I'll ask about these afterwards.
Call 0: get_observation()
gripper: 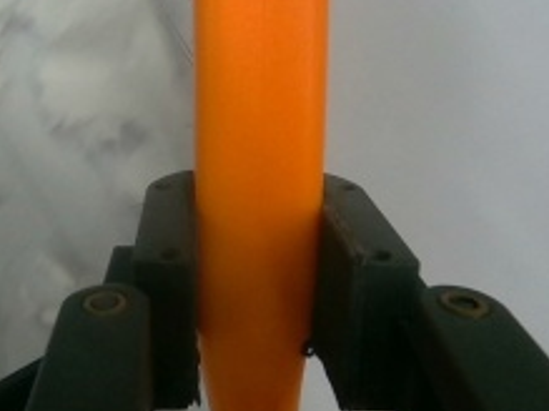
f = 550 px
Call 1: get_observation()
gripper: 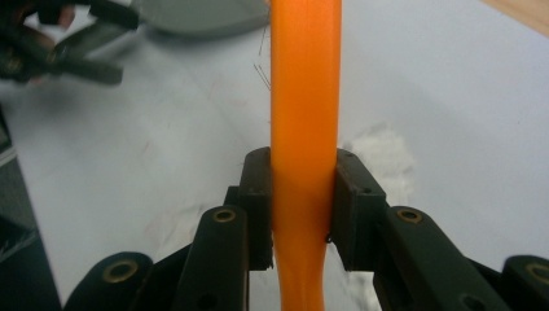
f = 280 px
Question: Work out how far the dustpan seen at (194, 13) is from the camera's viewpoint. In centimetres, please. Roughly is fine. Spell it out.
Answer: Thirty-four centimetres

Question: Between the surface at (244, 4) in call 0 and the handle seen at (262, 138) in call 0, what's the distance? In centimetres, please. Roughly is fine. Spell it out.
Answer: Two centimetres

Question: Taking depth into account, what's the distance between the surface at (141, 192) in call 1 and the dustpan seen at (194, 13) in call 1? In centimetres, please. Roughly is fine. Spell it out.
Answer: Twenty-three centimetres

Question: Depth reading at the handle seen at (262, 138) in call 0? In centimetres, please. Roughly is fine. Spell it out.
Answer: Nine centimetres

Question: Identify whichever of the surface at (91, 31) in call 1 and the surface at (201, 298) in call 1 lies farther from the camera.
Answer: The surface at (91, 31) in call 1

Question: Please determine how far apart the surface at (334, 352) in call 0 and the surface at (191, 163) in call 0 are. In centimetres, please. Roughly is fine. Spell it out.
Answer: Eleven centimetres

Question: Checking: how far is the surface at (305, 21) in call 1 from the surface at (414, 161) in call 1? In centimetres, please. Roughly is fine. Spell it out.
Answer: Twenty centimetres

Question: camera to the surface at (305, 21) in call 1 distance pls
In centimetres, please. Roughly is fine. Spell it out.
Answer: Eight centimetres

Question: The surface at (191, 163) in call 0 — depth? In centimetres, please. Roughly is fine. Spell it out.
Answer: Eighteen centimetres

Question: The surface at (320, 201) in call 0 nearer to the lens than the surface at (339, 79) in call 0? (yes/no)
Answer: Yes

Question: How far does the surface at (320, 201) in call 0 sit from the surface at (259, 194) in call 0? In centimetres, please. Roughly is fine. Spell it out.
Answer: One centimetre

